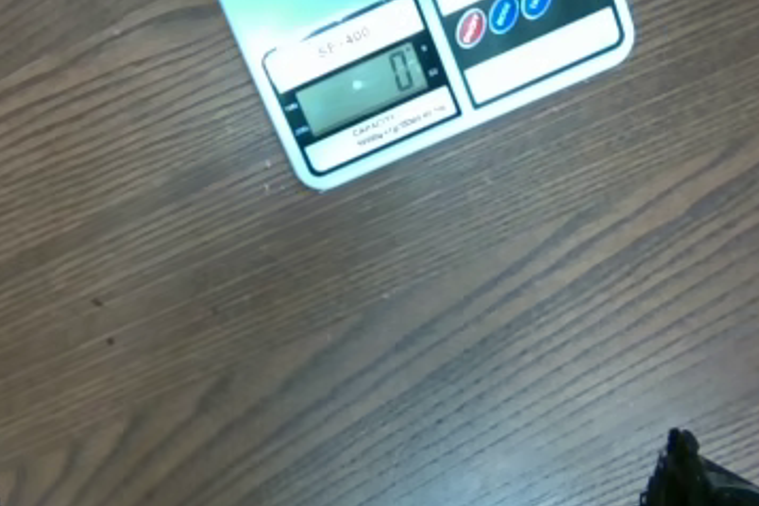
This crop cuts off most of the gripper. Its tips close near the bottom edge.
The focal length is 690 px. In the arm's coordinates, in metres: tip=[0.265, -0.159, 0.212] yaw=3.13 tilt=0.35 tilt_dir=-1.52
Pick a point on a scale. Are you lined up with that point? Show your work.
Scale: pixel (415, 22)
Spot straight below the gripper: (338, 264)
Error right in the image ≈ 0.031 m
Error up in the image ≈ 0.103 m
Image right, in the arm's axes = (cos(yaw), sin(yaw)) = (cos(3.13), sin(3.13)) = (-1.000, 0.012)
Image up, in the arm's axes = (-sin(yaw), cos(yaw)) = (-0.012, -1.000)
Move = error right × image right + error up × image up = 0.031 × (-1.000, 0.012) + 0.103 × (-0.012, -1.000) = (-0.032, -0.103) m
Target = tip + move = (0.265, -0.159) + (-0.032, -0.103) = (0.233, -0.262) m
Distance to move = √((-0.032)² + (-0.103)²) = 0.108 m
Lined up (within 0.02 m)? 0.108 ≥ 0.02, so no
